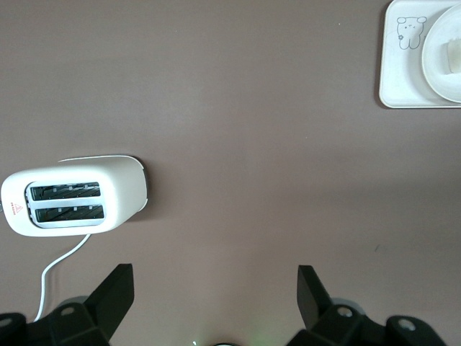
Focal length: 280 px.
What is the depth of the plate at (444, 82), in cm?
54.6
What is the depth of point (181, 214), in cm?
66.6
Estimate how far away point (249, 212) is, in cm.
66.0
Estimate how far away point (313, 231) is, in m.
0.66
